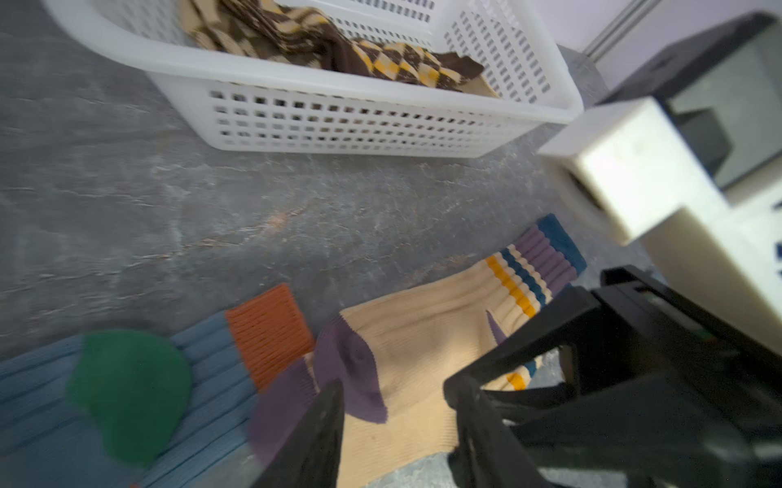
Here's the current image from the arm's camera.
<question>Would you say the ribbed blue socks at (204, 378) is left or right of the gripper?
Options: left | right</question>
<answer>left</answer>
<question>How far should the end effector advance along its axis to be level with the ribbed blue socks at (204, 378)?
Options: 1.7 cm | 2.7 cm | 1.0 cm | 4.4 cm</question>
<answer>4.4 cm</answer>
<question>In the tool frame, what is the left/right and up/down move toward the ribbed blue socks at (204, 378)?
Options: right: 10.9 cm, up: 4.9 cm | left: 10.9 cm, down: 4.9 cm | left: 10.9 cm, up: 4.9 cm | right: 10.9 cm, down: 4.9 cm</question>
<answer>left: 10.9 cm, down: 4.9 cm</answer>
